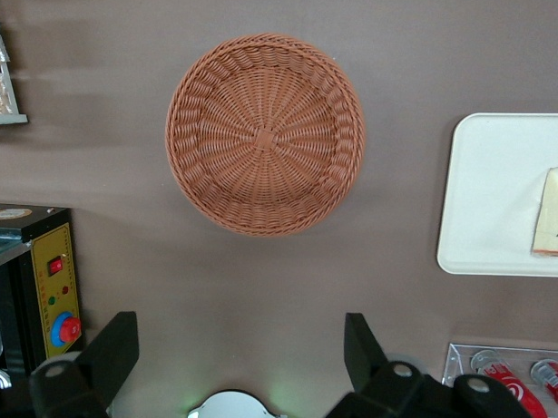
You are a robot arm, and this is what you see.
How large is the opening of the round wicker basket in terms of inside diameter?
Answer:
275 millimeters
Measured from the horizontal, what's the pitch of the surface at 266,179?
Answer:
1°
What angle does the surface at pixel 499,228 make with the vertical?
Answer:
90°
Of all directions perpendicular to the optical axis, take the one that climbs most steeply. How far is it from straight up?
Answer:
74°
